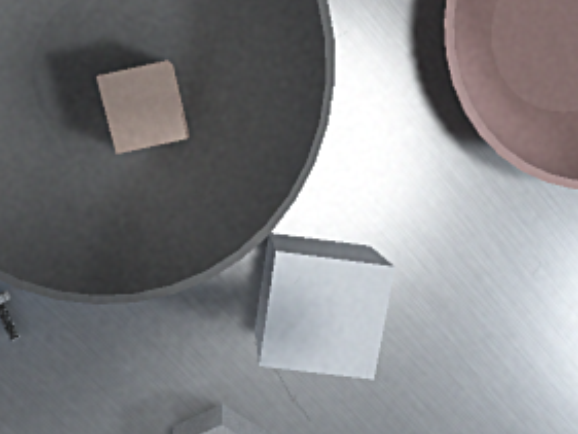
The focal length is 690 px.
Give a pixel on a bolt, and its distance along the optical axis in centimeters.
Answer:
[3, 313], 25.9 centimeters

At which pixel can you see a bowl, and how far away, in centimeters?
(25, 48), 24.9 centimeters

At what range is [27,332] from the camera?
267 mm

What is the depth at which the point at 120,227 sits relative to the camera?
24.9 cm

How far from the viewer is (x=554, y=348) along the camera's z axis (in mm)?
287

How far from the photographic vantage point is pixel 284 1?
0.230 meters

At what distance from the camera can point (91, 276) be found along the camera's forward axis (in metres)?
0.230

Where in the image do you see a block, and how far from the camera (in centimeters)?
(321, 305), 23.4 centimeters
